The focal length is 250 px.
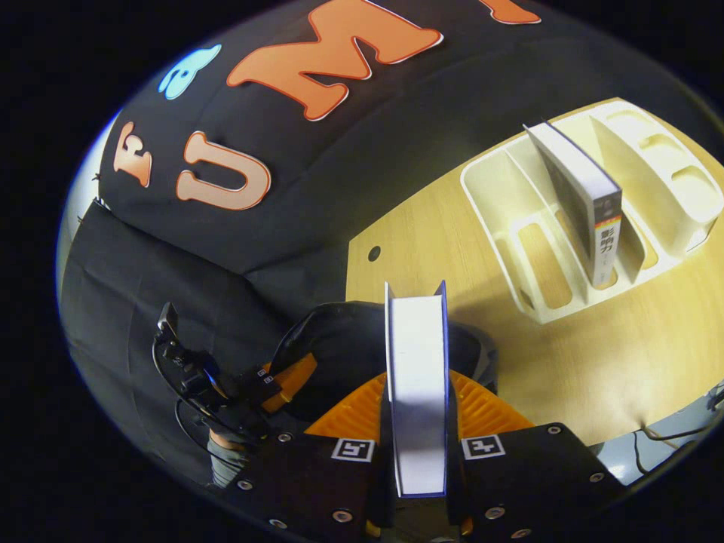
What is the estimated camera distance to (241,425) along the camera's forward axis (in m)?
0.217

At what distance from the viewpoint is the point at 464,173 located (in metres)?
0.304

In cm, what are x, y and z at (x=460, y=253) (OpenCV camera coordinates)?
(21.2, -4.7, 49.5)

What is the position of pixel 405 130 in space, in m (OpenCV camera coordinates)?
(0.085, -0.389, 0.488)

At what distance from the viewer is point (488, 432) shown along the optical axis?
0.211 feet

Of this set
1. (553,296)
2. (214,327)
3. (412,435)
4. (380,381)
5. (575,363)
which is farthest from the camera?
(214,327)

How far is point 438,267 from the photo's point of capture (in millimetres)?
531

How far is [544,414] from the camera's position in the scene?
21.8 cm

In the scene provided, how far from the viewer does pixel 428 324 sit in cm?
12.5

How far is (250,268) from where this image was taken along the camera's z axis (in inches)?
36.78

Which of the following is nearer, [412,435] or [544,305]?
[412,435]

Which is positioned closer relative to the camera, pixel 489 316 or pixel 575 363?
pixel 575 363

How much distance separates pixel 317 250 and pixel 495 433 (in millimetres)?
866

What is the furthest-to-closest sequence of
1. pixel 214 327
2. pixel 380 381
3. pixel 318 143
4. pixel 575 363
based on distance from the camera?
pixel 214 327
pixel 318 143
pixel 575 363
pixel 380 381

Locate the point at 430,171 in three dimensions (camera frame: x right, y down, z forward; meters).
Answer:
(0.181, -0.325, 0.616)

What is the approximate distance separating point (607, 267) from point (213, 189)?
0.913m

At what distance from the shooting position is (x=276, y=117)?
431 millimetres

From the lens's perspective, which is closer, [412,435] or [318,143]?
[412,435]

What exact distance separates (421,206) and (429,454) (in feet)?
2.230

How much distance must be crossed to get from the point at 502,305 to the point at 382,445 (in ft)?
1.256

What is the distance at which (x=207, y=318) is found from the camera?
3.345ft

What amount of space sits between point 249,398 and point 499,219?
1.671 feet

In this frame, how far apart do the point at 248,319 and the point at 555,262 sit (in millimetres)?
1196
